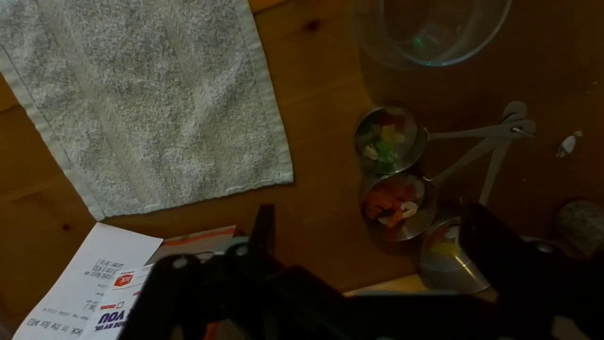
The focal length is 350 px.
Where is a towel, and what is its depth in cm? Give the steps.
Position in the image: (155, 108)
Edge pixels: (28, 116), (267, 65)
Apparent size = √((267 − 28)² + (116 − 65)²) = 244 px
Physical size ≈ 23.3 cm
Depth = focal length × physical size ÷ apparent size = 350 × 23.3 ÷ 244 = 33.4 cm
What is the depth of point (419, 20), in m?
0.289
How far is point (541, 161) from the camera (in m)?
0.341
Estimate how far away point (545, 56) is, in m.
0.302
